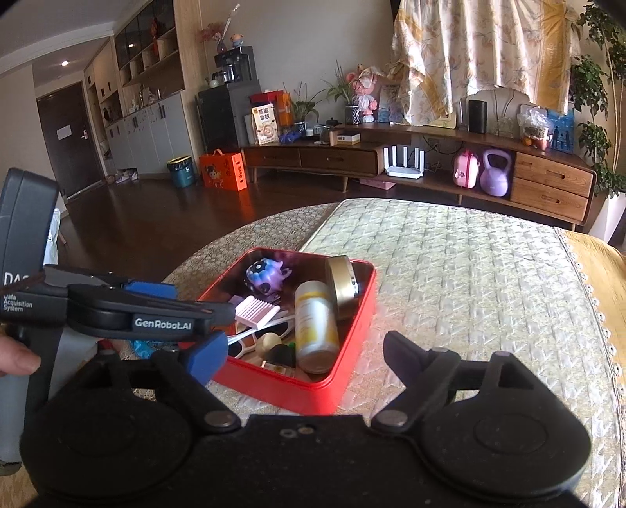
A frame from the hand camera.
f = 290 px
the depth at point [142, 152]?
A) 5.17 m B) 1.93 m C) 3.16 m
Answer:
C) 3.16 m
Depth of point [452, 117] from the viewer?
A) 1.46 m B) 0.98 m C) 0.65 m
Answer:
A) 1.46 m
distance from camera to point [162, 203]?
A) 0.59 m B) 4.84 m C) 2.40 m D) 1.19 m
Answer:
C) 2.40 m
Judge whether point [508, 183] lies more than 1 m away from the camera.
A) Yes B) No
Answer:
A) Yes
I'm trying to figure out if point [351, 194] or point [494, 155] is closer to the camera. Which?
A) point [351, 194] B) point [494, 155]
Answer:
B) point [494, 155]
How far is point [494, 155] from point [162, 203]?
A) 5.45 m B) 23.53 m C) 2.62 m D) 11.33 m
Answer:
C) 2.62 m
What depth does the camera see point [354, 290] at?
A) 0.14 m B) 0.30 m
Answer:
B) 0.30 m
